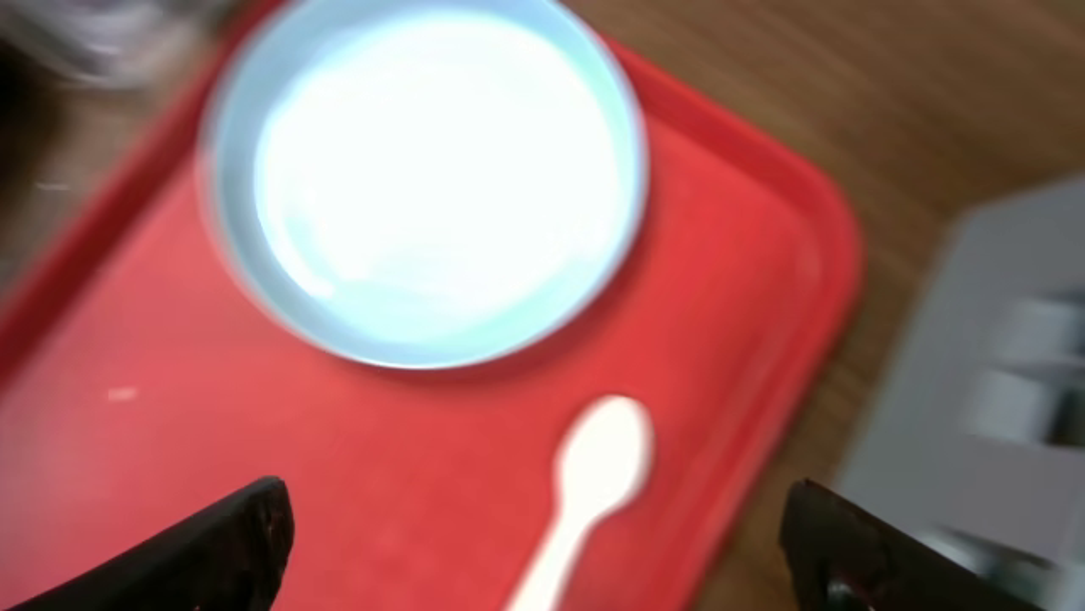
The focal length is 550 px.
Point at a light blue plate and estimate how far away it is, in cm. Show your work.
Position in the image: (426, 177)
Edges: (212, 184), (645, 184)
Size in the image = 645 − 212 = 433 px
Physical size ≈ 18.3 cm
Distance = focal length × physical size ÷ size in the image = 550 × 18.3 ÷ 433 = 23.2 cm
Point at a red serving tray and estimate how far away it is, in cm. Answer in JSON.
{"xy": [256, 443], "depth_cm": 23.3}
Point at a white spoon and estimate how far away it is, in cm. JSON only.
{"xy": [585, 484], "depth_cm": 23.0}
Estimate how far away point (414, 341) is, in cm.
23.6
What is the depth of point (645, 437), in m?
0.235
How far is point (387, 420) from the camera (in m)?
0.237
